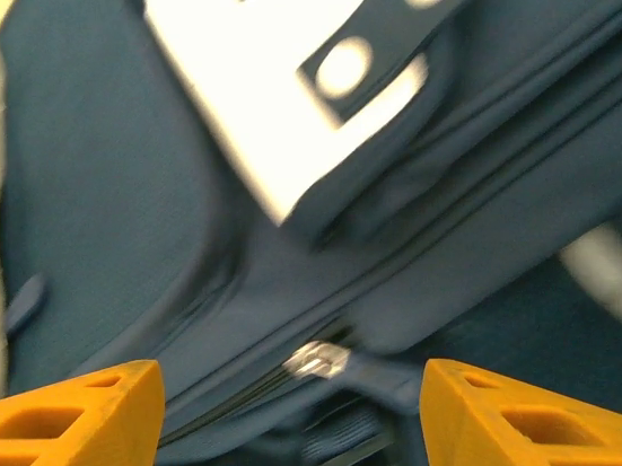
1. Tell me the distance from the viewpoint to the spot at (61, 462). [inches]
2
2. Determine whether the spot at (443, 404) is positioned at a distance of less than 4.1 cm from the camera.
No
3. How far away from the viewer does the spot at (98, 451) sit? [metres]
0.07
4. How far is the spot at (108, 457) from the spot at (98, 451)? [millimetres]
4
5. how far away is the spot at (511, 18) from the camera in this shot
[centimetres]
11
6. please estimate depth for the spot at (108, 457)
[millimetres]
68
